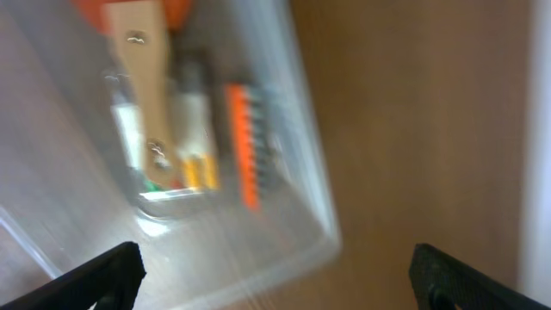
Query: how much to move the arm left or right and up or down so it lines up with the cream handle located at [134, 18]
Give it in cm. Return JSON. Count left and up as positive.
Result: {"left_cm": 9.9, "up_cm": 7.7}
Query: Tell me the along-axis distance from the gripper's tips to the cream handle located at [134, 18]. Give it in cm. Return JSON.
Result: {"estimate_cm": 14.6}
Query: Please say distance from gripper finger tip until the container located at [222, 251]. Give it in cm. Return JSON.
Result: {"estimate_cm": 25.1}
